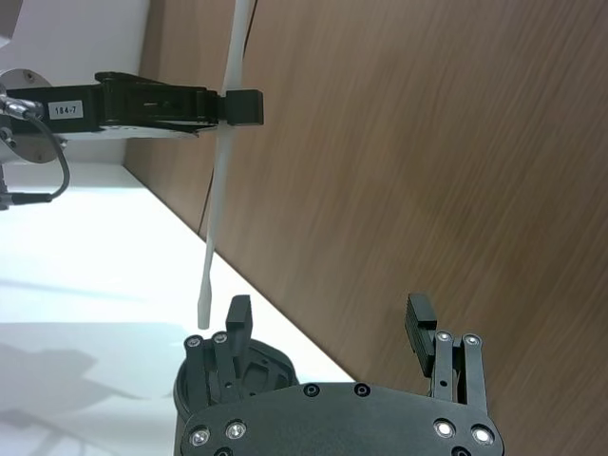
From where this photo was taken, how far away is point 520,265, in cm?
Somewhere near 32.4 cm.
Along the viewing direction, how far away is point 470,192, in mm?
That's 350 mm.
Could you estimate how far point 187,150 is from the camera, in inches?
27.1 in from the camera.
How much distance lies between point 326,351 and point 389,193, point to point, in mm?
About 221 mm, straight-line.
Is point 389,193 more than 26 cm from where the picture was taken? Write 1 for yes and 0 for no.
1
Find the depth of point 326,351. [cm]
I'd say 48.1 cm.
